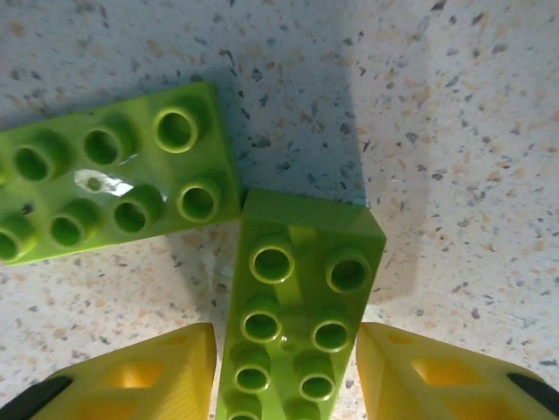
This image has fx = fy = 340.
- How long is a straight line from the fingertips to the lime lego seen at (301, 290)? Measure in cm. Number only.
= 2.4
